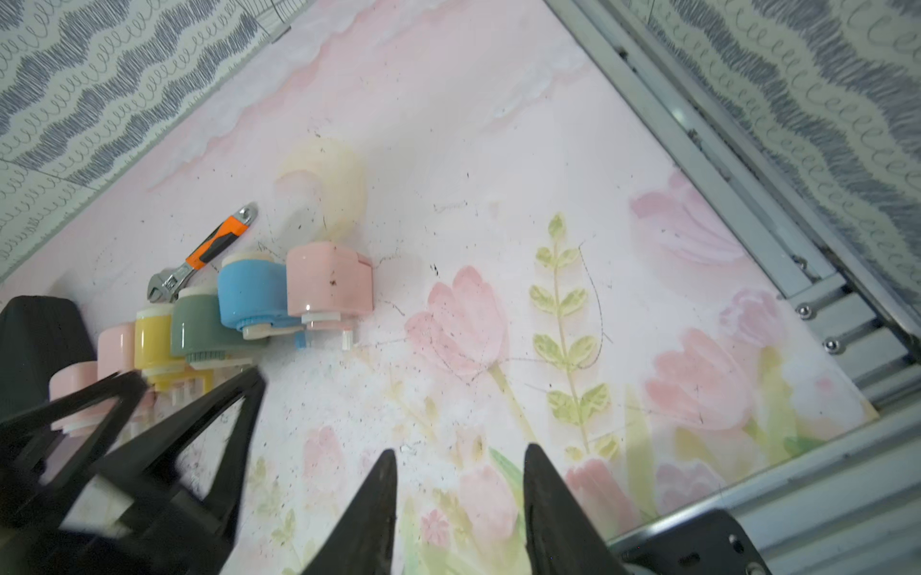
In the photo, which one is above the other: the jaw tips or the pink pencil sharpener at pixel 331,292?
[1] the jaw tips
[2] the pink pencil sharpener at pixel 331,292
2
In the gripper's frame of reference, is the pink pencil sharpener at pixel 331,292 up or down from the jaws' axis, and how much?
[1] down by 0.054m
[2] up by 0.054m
1
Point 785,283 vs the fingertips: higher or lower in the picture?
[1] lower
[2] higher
2
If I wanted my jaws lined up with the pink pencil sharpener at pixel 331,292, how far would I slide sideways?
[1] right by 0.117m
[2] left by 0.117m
2
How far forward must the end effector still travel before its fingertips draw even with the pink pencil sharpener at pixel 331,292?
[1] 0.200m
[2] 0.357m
1
